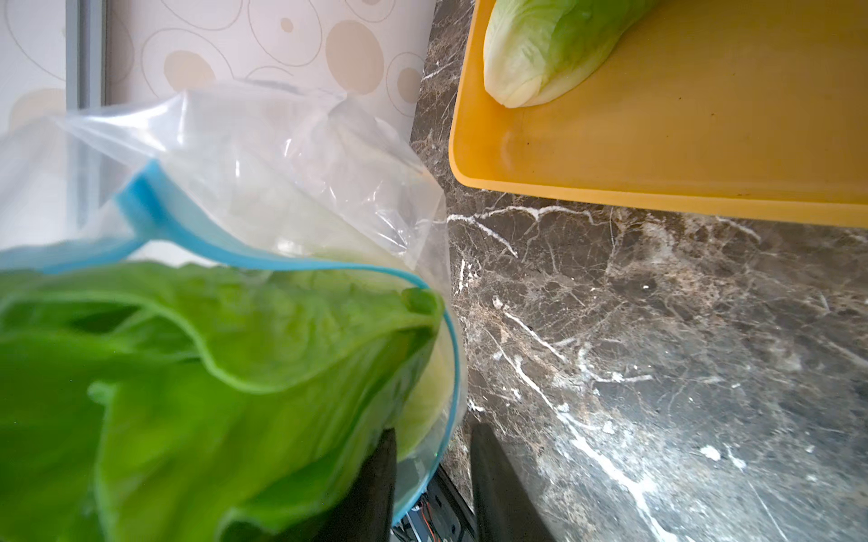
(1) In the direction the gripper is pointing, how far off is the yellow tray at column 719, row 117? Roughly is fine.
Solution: 0.16 m.
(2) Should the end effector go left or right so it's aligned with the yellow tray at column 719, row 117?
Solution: Right.
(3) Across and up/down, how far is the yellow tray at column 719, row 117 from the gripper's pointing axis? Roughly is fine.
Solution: 0.19 m right, 0.08 m up.
